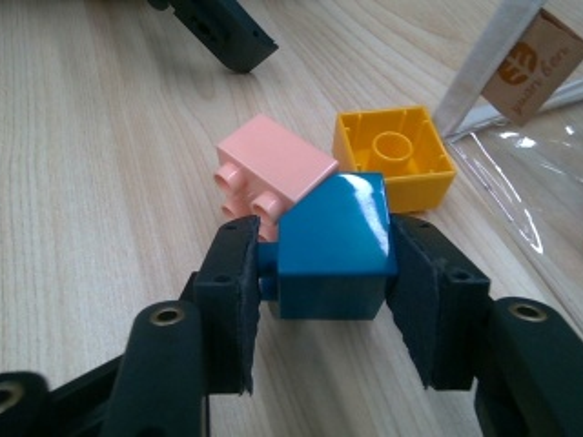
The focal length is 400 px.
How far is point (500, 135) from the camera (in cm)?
16.1
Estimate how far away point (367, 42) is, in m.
0.199
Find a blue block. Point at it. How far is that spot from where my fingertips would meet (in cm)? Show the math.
Where the fingertips would meet: pixel (322, 241), depth: about 11.2 cm
Blue block: pixel (336, 248), depth: about 8.4 cm
Ahead = object depth - fingertip depth = 8.4 - 11.2 = -2.8 cm
Right of the fingertips: about 0.1 cm
Down from the fingertips: about 0.0 cm
Straight-line distance = sqrt(ahead^2 + right^2 + down^2) = sqrt((-2.8)^2 + 0.1^2 + 0.0^2) = 2.8 cm
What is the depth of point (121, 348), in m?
0.115
